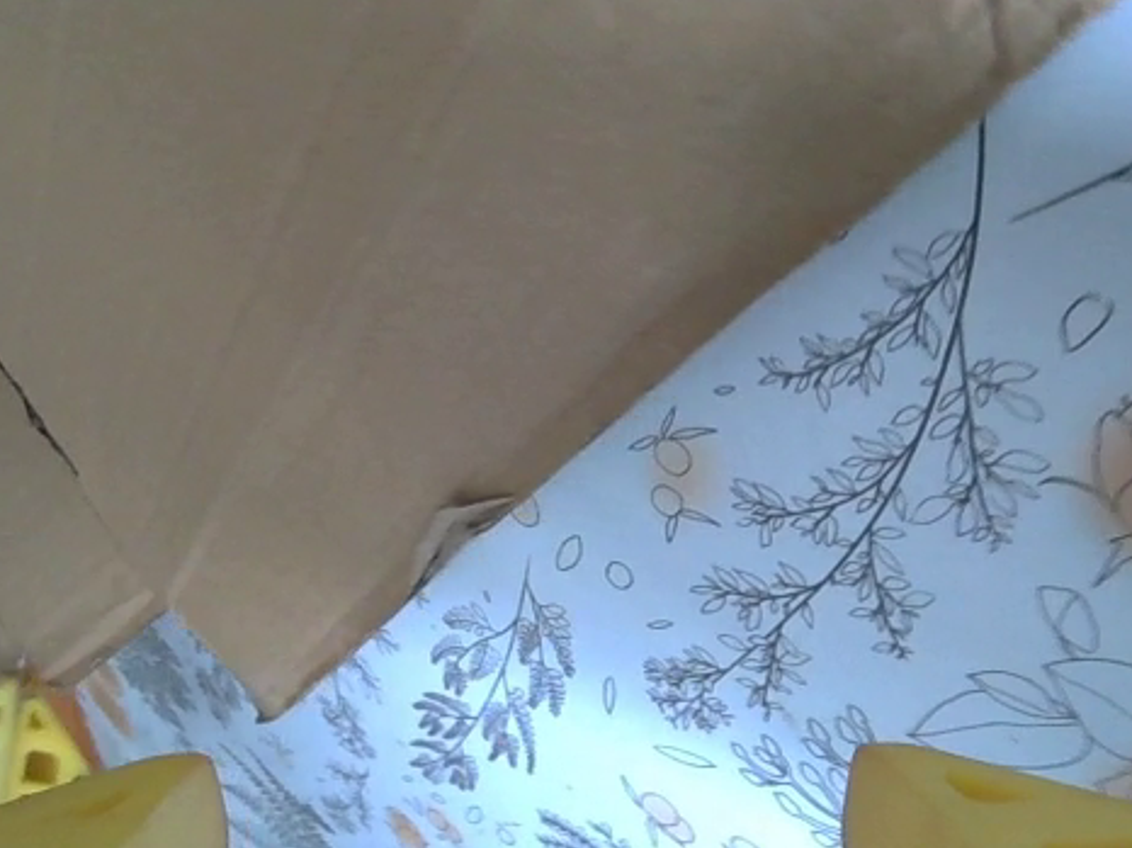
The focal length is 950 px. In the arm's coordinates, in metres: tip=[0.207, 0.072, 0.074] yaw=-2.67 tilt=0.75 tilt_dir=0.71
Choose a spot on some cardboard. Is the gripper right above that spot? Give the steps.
Cardboard: pixel (326, 178)
Where the gripper would land: (836, 489)
Error right in the picture: about -0.092 m
Error up in the picture: about 0.028 m
Picture right, in the arm's axes = (cos(yaw), sin(yaw)) = (cos(-2.67), sin(-2.67)) = (-0.891, -0.454)
Picture up, in the arm's axes = (-sin(yaw), cos(yaw)) = (0.454, -0.891)
Move = error right * picture right + error up * picture up = -0.092 * (-0.891, -0.454) + 0.028 * (0.454, -0.891) = (0.095, 0.017) m
Target = tip + move = (0.207, 0.072) + (0.095, 0.017) = (0.302, 0.089) m
Distance to move = sqrt(0.095^2 + 0.017^2) = 0.097 m
Lined up (within 0.02 m)? 0.097 >= 0.02, so no
